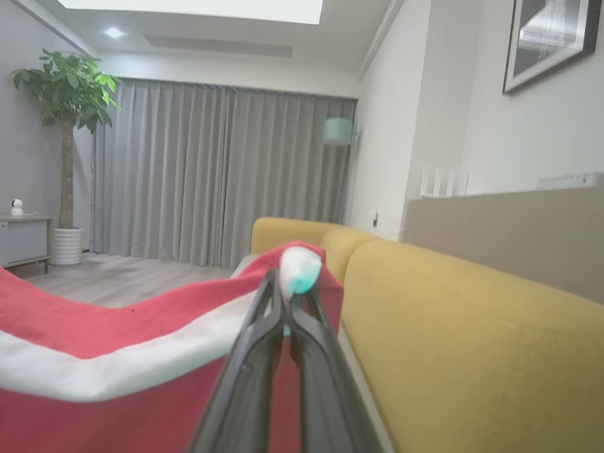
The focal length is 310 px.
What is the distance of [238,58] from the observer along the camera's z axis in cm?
351.8

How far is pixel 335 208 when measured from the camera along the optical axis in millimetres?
3713

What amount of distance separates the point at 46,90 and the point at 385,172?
2.866m

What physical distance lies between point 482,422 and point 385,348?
0.377 meters

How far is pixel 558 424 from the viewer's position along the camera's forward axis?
1.311 feet

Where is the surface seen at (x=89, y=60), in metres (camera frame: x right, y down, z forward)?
(-1.936, -1.517, 2.784)

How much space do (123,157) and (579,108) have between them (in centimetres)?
393.3

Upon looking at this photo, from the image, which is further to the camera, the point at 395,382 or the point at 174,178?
the point at 174,178

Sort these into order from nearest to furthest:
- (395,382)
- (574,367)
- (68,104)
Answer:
(574,367) → (395,382) → (68,104)

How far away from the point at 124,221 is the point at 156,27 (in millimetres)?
2071

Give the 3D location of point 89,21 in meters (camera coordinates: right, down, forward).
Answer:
(-2.015, -1.957, 2.900)

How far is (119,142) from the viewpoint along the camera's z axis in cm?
355.7

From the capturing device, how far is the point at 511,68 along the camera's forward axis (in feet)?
4.492

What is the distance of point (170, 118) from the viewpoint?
3579mm

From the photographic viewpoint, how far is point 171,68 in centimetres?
350.8

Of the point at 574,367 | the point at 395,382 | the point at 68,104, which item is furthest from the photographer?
the point at 68,104

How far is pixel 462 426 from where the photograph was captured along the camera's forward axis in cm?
45.7

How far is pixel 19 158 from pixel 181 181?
4.900 ft

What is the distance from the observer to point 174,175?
3.606 meters

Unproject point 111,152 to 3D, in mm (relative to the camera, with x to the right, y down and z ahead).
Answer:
(-2234, -867, 3554)

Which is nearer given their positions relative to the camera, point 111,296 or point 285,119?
point 111,296

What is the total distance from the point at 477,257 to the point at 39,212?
3.519 m

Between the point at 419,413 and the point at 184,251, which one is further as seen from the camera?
the point at 184,251
